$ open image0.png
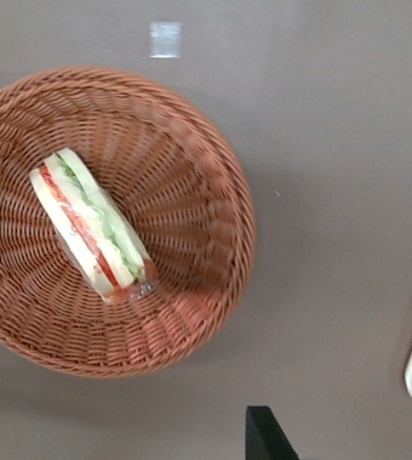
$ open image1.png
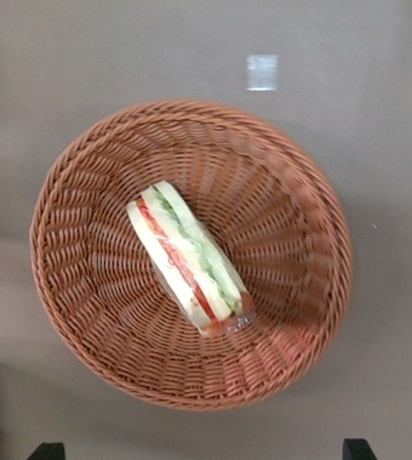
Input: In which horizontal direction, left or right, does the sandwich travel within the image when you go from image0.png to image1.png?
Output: Right
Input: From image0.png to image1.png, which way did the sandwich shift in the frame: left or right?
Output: Right
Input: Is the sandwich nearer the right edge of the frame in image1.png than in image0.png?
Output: Yes
